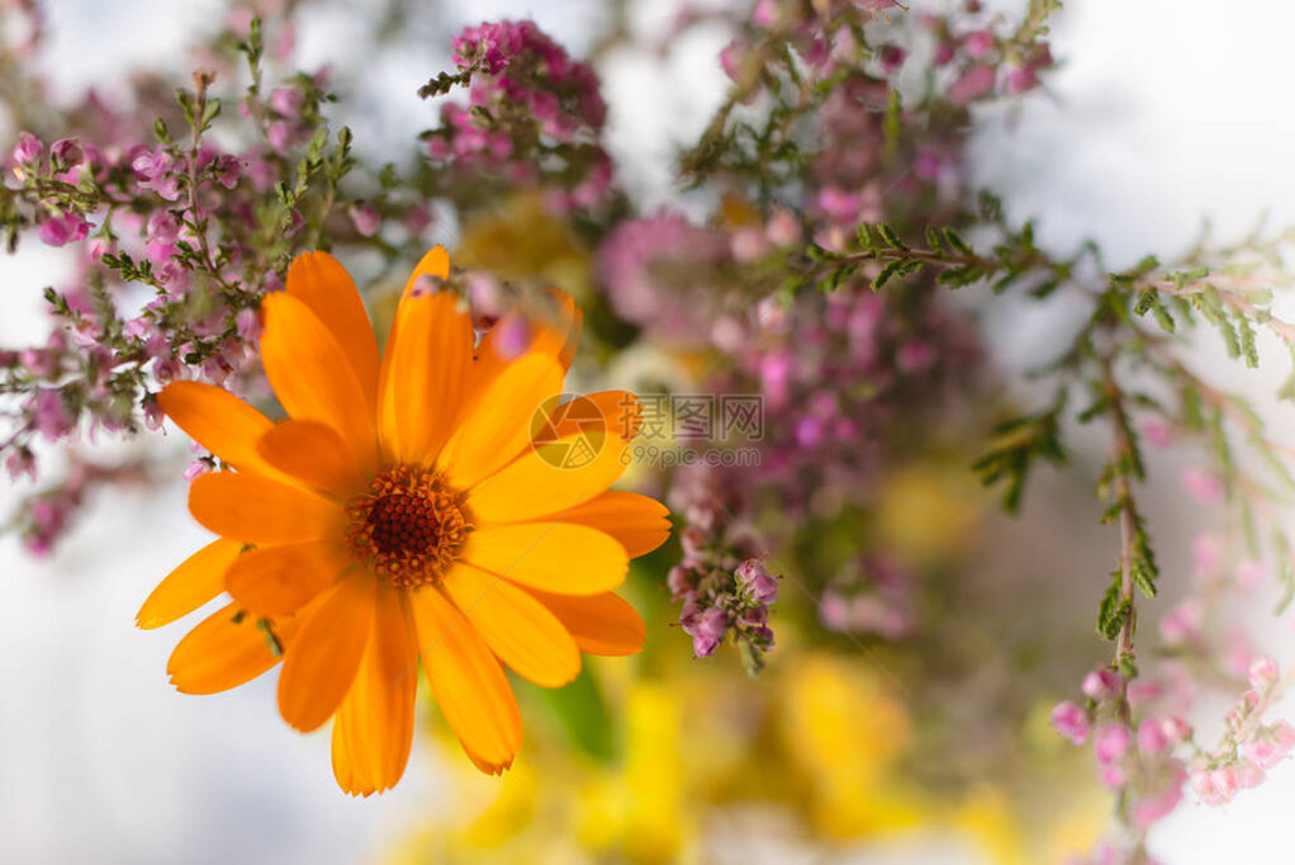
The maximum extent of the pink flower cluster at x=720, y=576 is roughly 1 inch.
